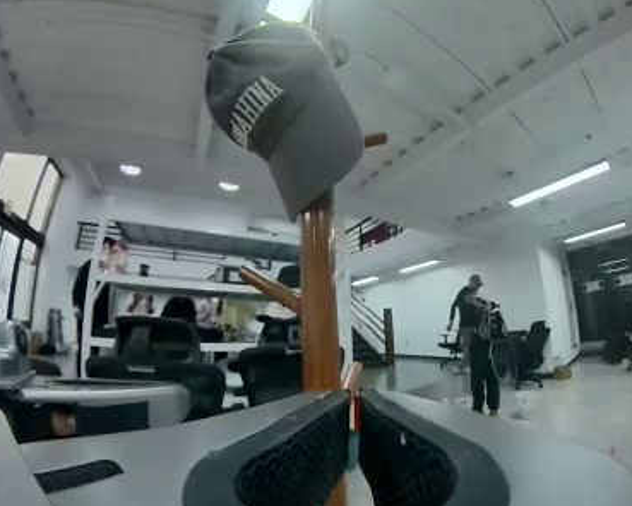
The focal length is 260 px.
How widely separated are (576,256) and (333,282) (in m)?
6.151

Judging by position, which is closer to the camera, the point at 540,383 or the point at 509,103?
the point at 509,103

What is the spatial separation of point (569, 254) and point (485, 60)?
4782mm

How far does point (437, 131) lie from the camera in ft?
6.917

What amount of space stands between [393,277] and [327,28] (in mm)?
5089

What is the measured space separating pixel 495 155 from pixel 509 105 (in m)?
0.937

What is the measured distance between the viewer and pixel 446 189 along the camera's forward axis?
120.72 inches

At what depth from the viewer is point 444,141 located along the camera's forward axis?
6.706 feet

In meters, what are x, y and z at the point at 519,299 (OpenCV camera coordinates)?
(3.304, 0.731, 3.412)

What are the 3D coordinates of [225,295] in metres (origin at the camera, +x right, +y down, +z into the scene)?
(-0.738, 0.340, 2.040)

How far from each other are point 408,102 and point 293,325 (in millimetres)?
1927

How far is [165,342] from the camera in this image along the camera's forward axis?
772 millimetres

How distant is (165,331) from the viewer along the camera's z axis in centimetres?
78.1

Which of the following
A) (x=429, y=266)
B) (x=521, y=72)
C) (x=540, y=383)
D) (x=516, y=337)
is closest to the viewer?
(x=521, y=72)

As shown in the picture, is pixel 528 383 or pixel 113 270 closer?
pixel 113 270

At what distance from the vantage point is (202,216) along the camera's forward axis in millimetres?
3727

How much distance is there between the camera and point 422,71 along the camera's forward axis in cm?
158.0

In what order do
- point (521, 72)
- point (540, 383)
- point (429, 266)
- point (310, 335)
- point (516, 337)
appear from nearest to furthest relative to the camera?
point (310, 335) < point (521, 72) < point (540, 383) < point (516, 337) < point (429, 266)

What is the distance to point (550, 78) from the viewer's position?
1.164 m

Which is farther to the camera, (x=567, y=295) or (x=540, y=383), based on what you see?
(x=567, y=295)

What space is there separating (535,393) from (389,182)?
3450 millimetres

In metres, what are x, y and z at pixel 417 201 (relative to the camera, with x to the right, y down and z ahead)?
(1.407, -0.737, 3.426)

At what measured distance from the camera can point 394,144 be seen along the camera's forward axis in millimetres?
2428
